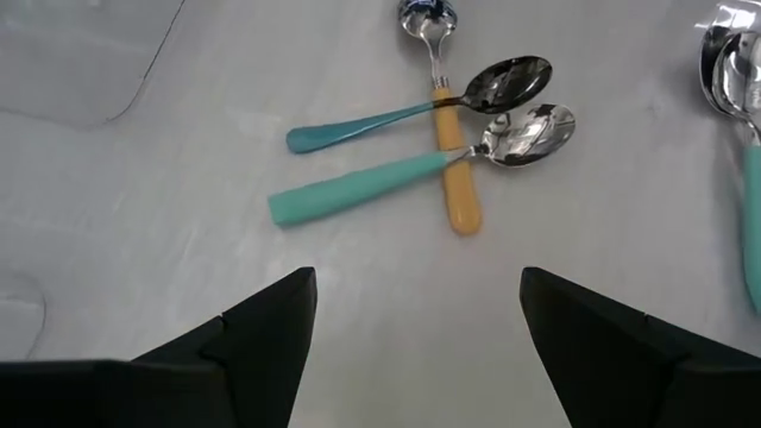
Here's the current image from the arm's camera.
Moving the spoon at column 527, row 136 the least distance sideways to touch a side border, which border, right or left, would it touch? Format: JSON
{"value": "right"}
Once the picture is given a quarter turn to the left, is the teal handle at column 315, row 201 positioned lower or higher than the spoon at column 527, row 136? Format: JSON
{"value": "lower"}
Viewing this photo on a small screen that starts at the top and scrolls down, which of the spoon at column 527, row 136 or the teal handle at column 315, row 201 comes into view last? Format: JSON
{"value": "the teal handle"}
